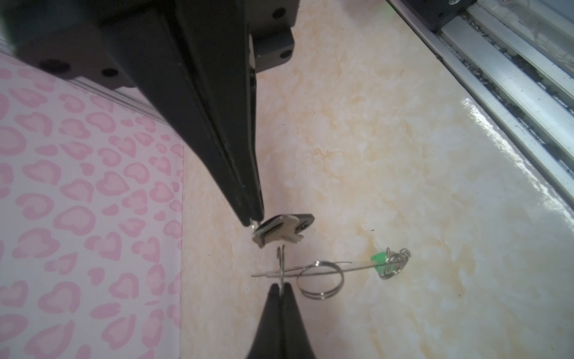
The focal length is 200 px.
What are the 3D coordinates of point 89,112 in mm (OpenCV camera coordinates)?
(-578, -192, 613)

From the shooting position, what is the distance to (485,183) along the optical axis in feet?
0.722

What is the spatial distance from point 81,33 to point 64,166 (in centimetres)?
67.0

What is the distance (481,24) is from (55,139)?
89.1 centimetres

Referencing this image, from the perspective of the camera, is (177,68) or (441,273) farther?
(441,273)

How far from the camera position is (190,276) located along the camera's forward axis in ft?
1.784

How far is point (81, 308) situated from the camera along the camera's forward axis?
1.422ft

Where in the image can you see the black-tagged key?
(284, 230)

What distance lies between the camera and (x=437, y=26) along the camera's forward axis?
0.285 m

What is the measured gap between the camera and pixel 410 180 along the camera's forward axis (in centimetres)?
26.5

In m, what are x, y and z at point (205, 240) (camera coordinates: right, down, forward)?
(-0.198, 0.154, 0.541)

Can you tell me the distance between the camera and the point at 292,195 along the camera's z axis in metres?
0.386

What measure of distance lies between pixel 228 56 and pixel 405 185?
27.9 centimetres

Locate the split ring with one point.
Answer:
[280,266]

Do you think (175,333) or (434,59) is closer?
(434,59)

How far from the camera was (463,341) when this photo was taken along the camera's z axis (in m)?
0.203

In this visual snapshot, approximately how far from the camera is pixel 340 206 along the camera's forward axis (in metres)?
0.320

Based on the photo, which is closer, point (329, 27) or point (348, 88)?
point (348, 88)

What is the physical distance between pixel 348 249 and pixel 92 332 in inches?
22.06
